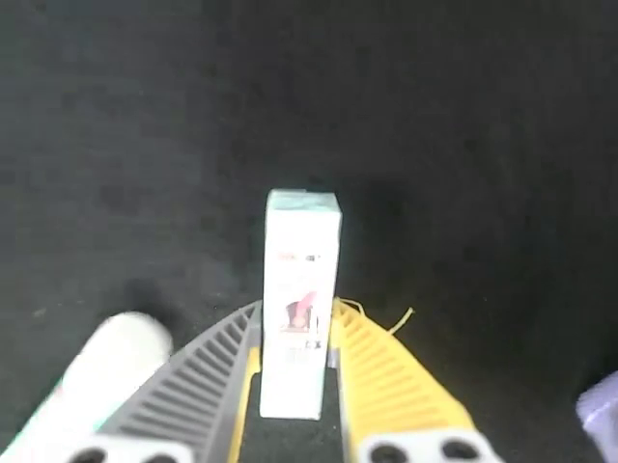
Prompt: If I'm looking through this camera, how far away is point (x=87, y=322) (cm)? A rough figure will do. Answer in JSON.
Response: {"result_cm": 14}

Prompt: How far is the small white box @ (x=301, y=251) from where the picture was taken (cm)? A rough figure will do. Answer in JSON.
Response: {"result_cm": 11}

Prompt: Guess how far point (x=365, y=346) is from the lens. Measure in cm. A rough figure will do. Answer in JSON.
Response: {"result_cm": 11}

